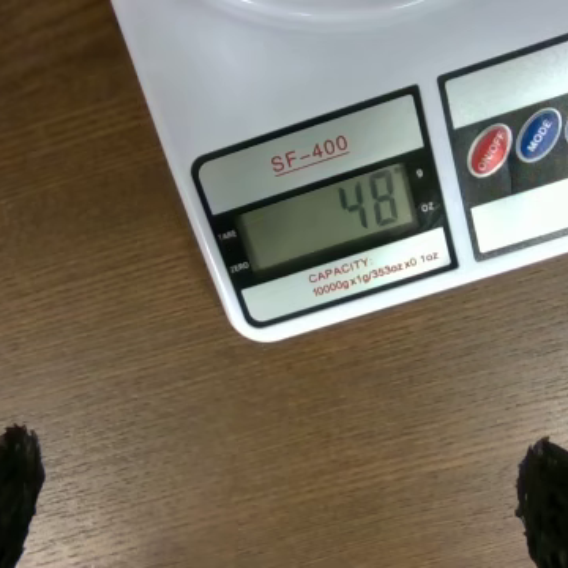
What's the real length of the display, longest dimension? About 5.1 centimeters
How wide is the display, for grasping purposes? About 1.8 centimeters
